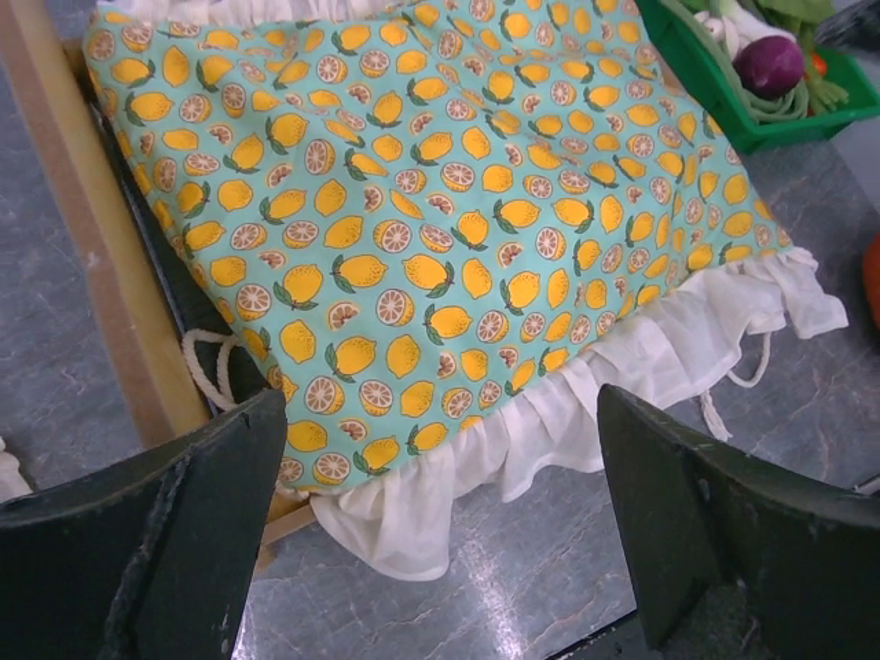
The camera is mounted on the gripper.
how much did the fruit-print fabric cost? can't tell from the photo
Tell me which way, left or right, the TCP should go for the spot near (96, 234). left
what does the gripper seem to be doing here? it seems to be reaching down to handle the patterned fabric with the ruffled edge.
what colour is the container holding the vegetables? bright green
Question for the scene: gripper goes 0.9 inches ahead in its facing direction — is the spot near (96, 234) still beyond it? yep
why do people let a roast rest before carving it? resting helps the meat hold on to its juices when it's sliced.
